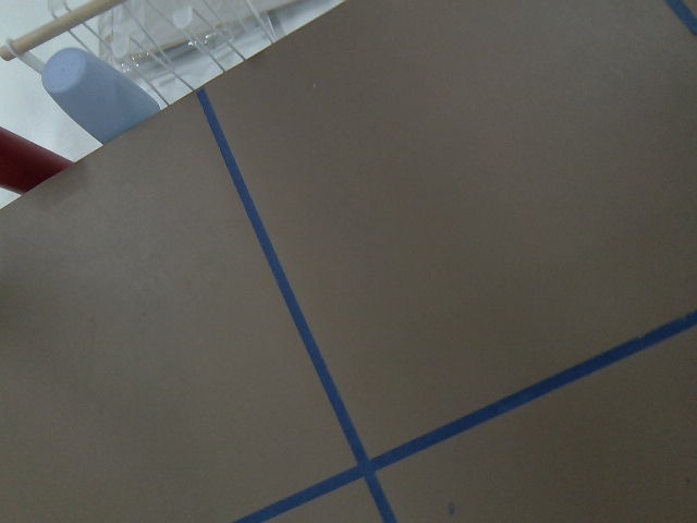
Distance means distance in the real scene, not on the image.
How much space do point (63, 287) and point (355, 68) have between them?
0.361m

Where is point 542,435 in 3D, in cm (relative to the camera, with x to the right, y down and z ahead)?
(14.6, 12.9, 38.1)

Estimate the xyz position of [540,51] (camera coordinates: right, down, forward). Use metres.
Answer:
(0.165, -0.183, 0.436)

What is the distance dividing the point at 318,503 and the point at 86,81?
441 mm

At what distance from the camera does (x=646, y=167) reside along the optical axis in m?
0.398

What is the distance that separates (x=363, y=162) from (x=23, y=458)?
430 mm

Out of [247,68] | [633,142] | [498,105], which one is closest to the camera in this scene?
[633,142]

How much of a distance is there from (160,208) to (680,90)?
46.8 cm

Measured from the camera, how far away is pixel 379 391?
416 mm

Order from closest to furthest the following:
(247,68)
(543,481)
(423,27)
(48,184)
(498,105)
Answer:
(543,481)
(498,105)
(423,27)
(247,68)
(48,184)

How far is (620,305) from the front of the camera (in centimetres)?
38.4

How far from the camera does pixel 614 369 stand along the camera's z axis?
1.238 feet

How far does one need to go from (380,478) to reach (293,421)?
3.36 inches

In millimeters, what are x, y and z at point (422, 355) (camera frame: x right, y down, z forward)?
(59, 74, 413)

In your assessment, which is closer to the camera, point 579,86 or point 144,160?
point 579,86

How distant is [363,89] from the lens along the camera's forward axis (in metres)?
0.470

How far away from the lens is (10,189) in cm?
55.2

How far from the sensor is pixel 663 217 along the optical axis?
0.388 metres

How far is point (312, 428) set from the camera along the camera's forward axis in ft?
1.390

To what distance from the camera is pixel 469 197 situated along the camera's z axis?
42.7cm

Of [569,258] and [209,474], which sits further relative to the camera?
[209,474]

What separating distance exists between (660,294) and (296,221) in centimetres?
29.9

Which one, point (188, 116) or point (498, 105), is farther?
point (188, 116)
